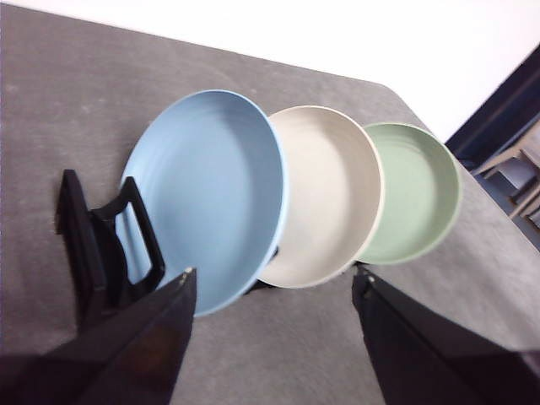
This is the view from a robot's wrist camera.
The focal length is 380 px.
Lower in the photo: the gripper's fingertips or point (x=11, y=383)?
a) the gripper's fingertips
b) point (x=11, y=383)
b

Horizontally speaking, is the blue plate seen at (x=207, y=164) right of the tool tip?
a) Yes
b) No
b

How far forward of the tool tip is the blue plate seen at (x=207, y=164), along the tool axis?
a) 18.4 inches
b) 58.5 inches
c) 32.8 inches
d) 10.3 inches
d

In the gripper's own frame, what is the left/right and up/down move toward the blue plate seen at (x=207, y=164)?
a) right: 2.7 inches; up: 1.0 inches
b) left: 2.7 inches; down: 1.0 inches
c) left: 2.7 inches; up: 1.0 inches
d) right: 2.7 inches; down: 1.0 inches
b

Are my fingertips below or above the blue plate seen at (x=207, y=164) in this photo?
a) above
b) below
b

